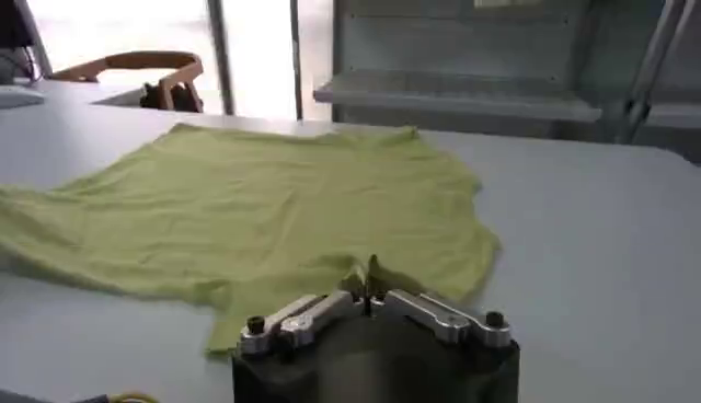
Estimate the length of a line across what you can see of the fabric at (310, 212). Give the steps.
Real size: about 48.9 cm
Endpoints: (42, 273), (475, 176)
Size in the image = sqrt((475 - 42)^2 + (273 - 176)^2) = 444 px
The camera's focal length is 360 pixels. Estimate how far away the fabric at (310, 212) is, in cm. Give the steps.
Depth = focal length * real size / size in the image = 360 * 48.9 / 444 = 39.6 cm
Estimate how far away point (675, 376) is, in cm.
24.1
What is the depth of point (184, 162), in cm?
53.9
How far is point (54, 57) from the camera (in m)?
2.14
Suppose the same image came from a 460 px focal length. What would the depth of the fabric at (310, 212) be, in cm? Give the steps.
Depth = focal length * real size / size in the image = 460 * 48.9 / 444 = 50.7 cm
